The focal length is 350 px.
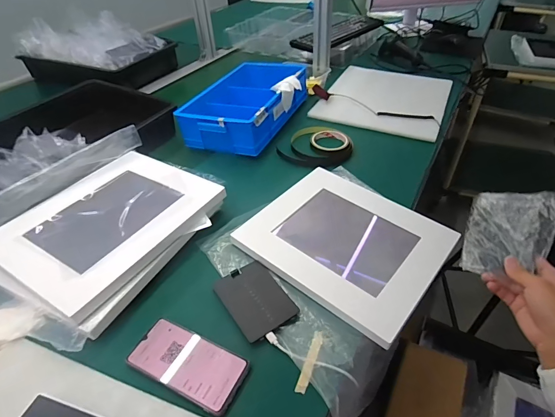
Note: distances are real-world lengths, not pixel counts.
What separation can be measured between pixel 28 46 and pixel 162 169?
789 millimetres

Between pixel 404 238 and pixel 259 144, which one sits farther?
pixel 259 144

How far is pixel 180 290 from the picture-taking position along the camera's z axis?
533 millimetres

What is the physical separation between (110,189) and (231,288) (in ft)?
1.01

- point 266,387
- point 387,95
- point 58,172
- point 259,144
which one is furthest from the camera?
point 387,95

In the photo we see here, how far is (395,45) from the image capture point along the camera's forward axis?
1.15 metres

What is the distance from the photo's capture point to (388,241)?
572mm

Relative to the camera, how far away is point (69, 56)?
3.376ft

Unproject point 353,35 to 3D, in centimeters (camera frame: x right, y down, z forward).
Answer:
(25.5, -57.3, 115.7)

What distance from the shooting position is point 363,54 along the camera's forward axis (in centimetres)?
120.7

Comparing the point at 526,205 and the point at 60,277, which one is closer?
the point at 526,205

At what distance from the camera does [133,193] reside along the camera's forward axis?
0.64 meters

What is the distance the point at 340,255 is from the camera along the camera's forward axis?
0.56m

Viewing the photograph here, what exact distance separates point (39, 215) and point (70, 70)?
769 millimetres

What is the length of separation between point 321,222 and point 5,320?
0.47 metres

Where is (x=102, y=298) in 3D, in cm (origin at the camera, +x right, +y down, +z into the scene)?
(-23.5, 12.2, 47.8)

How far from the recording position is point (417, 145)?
0.81 m

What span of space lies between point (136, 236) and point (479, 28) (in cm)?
144.5

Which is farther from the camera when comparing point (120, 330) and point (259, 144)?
point (259, 144)

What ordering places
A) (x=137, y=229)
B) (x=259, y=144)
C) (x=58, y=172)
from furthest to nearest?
1. (x=259, y=144)
2. (x=58, y=172)
3. (x=137, y=229)

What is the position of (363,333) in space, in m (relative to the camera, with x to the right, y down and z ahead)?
(0.118, 0.172, 0.462)

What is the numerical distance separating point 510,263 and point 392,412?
0.51 meters

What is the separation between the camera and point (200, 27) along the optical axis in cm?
118.2
